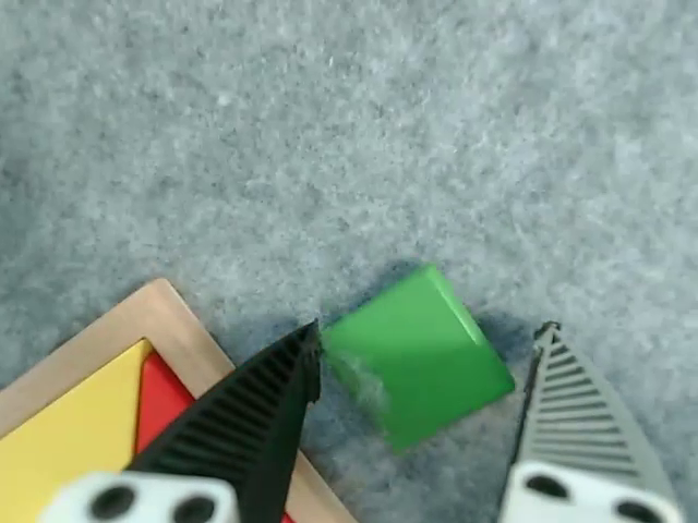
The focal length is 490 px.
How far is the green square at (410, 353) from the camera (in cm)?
11.8
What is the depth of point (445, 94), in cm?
11.5
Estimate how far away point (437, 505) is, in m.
0.136
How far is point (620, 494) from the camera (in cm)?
6.9
